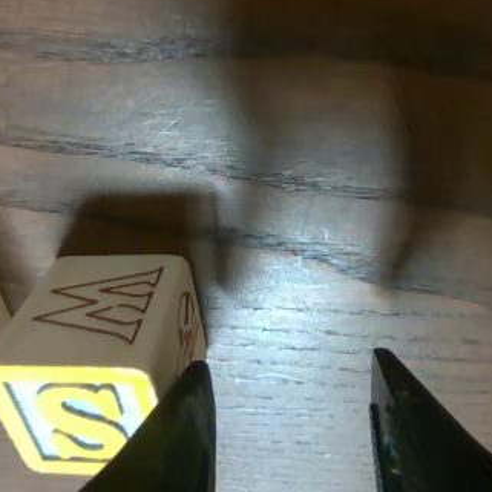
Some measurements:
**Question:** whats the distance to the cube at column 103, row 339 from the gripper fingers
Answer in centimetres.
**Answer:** 3.4

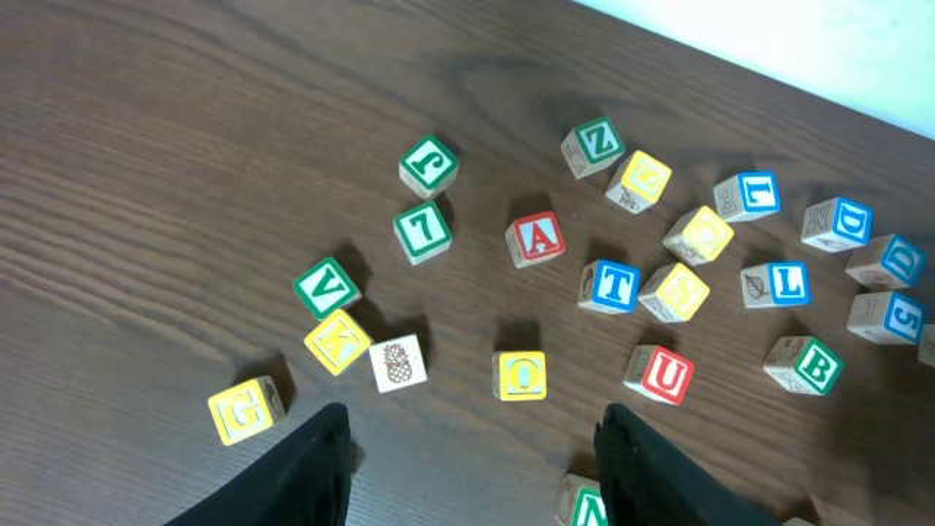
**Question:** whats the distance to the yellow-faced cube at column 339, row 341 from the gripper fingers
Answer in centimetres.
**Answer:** 21.3

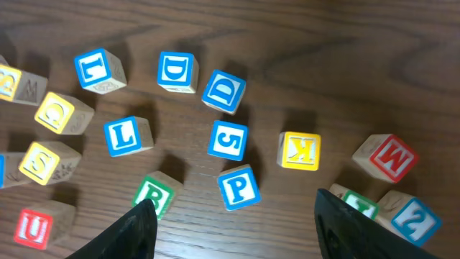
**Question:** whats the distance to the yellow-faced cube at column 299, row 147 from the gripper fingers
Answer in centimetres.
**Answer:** 11.9

